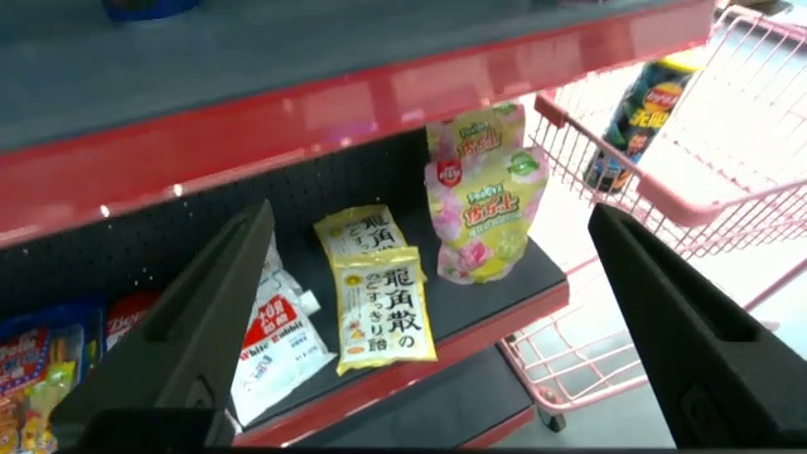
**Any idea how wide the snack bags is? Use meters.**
Around 0.122 metres.

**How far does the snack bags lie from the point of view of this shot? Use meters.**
Around 0.583 metres.

